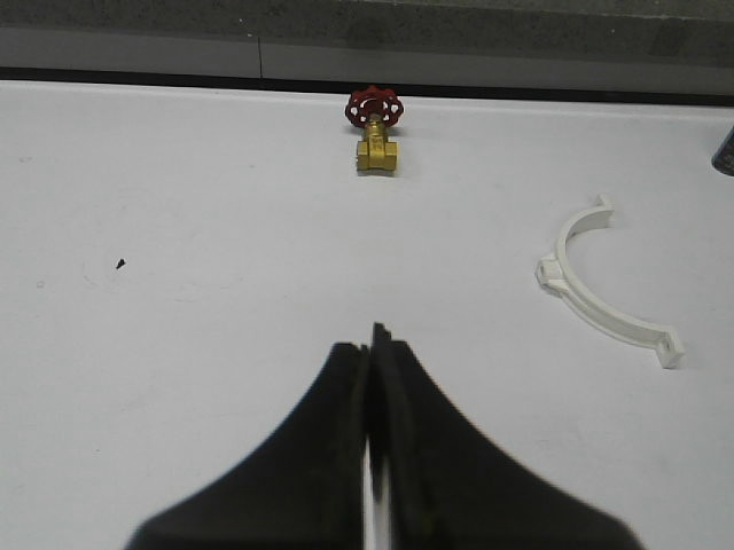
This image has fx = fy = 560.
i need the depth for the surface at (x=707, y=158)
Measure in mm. 530 mm
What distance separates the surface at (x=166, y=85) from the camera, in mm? 567 mm
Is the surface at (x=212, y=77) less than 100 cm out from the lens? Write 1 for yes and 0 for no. 1
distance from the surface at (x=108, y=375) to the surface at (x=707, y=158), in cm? 53.4 cm
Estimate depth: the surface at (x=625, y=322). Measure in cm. 37.7 cm
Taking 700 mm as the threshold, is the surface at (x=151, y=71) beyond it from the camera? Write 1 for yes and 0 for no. 0
